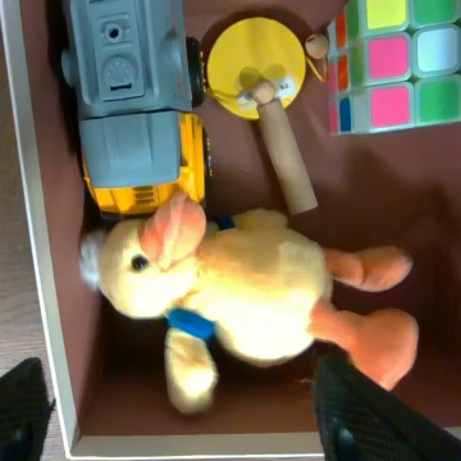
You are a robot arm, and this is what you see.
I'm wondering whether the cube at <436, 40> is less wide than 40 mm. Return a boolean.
true
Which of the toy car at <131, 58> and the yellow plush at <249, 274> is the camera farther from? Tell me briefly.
The yellow plush, I'd say.
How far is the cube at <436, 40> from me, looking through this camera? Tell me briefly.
163 mm or so.
